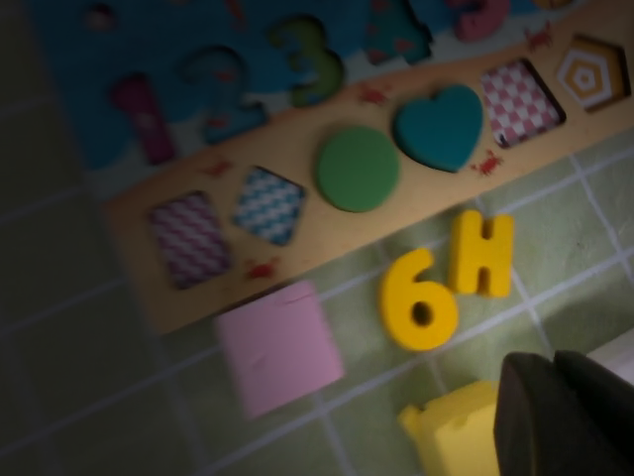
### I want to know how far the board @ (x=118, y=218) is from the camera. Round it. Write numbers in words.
Twenty-five centimetres.

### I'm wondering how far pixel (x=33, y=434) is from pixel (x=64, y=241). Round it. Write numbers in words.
Eight centimetres.

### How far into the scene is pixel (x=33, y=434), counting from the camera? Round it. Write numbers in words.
Twenty-three centimetres.

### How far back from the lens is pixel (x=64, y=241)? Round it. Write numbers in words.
Twenty-five centimetres.

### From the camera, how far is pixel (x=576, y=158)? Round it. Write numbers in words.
Twenty-nine centimetres.

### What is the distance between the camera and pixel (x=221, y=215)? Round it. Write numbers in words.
Twenty-four centimetres.

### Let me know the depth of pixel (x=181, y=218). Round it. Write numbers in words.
Twenty-five centimetres.

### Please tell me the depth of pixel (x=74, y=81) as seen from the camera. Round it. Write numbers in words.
Twenty-six centimetres.

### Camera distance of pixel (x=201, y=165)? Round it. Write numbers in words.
Twenty-five centimetres.

